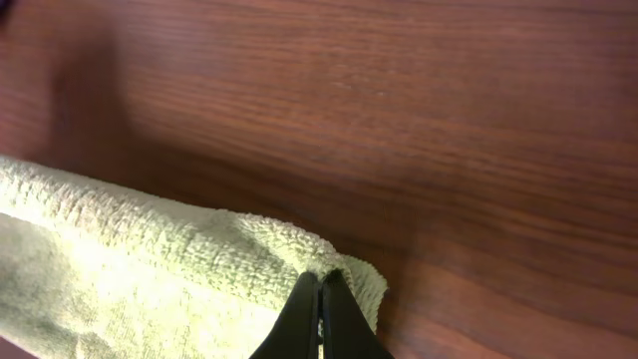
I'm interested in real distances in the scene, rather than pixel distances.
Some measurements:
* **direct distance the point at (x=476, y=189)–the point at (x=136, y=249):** 177 millimetres.
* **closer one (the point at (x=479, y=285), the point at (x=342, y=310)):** The point at (x=342, y=310).
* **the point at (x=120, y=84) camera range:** 264 millimetres.
